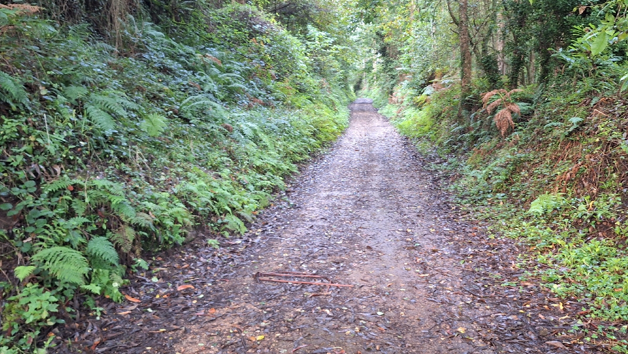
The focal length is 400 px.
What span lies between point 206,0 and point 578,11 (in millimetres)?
11733

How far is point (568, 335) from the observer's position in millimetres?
3700

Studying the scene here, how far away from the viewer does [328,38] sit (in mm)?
22585

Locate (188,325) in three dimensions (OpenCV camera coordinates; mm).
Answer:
(-1242, 1473, 3994)

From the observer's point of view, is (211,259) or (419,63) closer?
(211,259)

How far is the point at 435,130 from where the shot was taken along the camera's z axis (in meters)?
14.7

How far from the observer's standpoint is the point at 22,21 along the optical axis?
5.56 m

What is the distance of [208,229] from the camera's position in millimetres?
6184

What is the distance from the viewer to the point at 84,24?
7.76 meters

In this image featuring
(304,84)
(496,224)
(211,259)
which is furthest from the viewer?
(304,84)

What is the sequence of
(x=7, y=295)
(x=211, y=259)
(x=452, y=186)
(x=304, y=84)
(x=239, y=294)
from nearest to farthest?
(x=7, y=295) → (x=239, y=294) → (x=211, y=259) → (x=452, y=186) → (x=304, y=84)

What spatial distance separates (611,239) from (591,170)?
61.0 inches

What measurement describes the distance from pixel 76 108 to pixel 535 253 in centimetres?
664

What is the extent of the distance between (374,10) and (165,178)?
9.04m

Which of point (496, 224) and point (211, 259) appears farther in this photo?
point (496, 224)

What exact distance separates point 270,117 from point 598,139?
8.50m

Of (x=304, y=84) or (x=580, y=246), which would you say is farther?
(x=304, y=84)

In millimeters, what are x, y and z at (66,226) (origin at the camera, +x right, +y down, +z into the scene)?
(-2537, 510, 4218)

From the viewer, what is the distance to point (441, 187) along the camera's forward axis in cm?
921

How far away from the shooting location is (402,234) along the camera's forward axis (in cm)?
642

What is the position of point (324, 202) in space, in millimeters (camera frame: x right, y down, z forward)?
(232, 524, 8322)

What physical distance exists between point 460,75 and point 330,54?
10.00 meters

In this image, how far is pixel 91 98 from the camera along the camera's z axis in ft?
19.7
